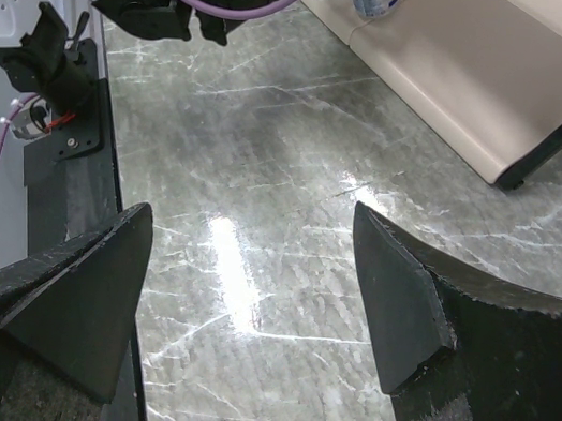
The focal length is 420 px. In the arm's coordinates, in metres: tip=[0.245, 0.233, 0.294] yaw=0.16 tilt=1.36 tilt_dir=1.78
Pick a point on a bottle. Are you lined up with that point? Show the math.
Bottle: pixel (380, 0)
Spot straight below the gripper: (329, 316)
Error right in the picture ≈ 0.084 m
Error up in the picture ≈ 0.320 m
Picture right, in the arm's axes = (cos(yaw), sin(yaw)) = (cos(0.16), sin(0.16)) = (0.987, 0.159)
Picture up, in the arm's axes = (-sin(yaw), cos(yaw)) = (-0.159, 0.987)
Move = error right × picture right + error up × picture up = 0.084 × (0.987, 0.159) + 0.320 × (-0.159, 0.987) = (0.032, 0.329) m
Target = tip + move = (0.245, 0.233) + (0.032, 0.329) = (0.277, 0.562) m
Distance to move = √(0.032² + 0.329²) = 0.331 m
Lined up (within 0.02 m)? 0.331 ≥ 0.02, so no
